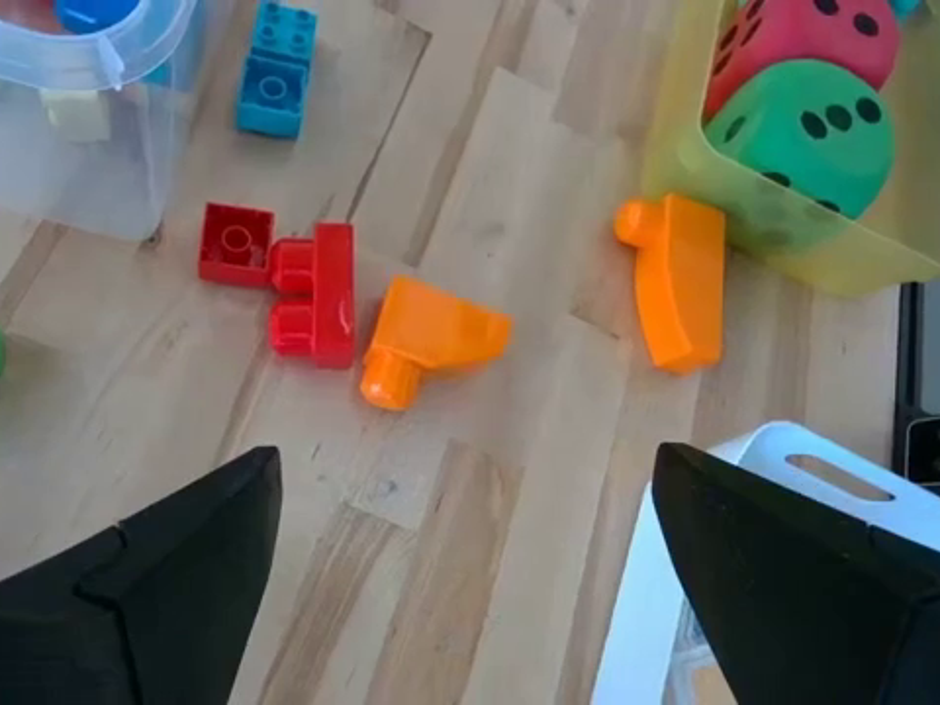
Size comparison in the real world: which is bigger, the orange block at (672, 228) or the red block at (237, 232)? orange block
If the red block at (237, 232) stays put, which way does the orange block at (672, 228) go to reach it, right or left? left
